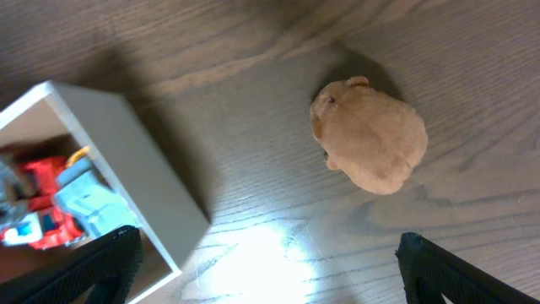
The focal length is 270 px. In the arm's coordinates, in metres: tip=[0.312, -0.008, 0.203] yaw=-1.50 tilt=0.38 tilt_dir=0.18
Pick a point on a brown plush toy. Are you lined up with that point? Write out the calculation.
Brown plush toy: pixel (369, 134)
Spot straight below the gripper: (277, 172)
Error right in the picture ≈ 0.077 m
Error up in the picture ≈ 0.043 m
Picture right, in the arm's axes = (cos(yaw), sin(yaw)) = (cos(-1.50), sin(-1.50)) = (0.071, -0.997)
Picture up, in the arm's axes = (-sin(yaw), cos(yaw)) = (0.997, 0.071)
Move = error right * picture right + error up * picture up = 0.077 * (0.071, -0.997) + 0.043 * (0.997, 0.071) = (0.048, -0.074) m
Goal = tip + move = (0.312, -0.008) + (0.048, -0.074) = (0.360, -0.082) m
Length of the move = sqrt(0.048^2 + (-0.074)^2) = 0.088 m
Lined up (within 0.02 m)? 0.088 >= 0.02, so no
